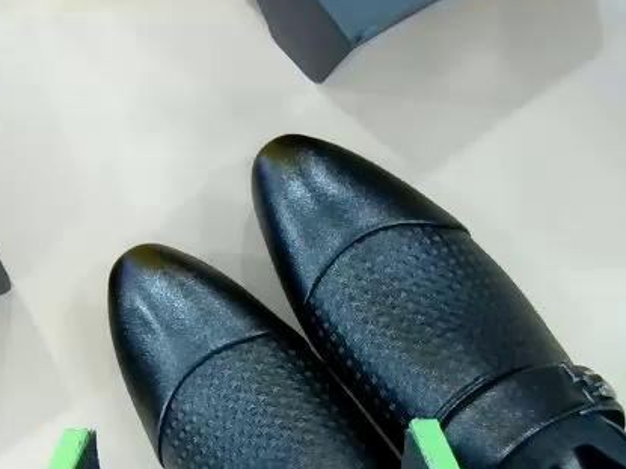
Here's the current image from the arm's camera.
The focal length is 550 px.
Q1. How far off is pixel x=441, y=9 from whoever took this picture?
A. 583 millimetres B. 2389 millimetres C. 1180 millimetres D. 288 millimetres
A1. D.

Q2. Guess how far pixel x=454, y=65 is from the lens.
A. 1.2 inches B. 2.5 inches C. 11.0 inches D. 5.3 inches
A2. C.

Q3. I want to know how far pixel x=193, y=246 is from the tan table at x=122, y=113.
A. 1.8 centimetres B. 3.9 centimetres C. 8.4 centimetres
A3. C.

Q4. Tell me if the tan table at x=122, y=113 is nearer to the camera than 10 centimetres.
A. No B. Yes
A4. A.

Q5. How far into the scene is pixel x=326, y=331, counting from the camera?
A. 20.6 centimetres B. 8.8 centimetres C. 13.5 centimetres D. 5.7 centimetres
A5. A.

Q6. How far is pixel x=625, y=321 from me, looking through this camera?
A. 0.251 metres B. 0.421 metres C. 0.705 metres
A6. A.

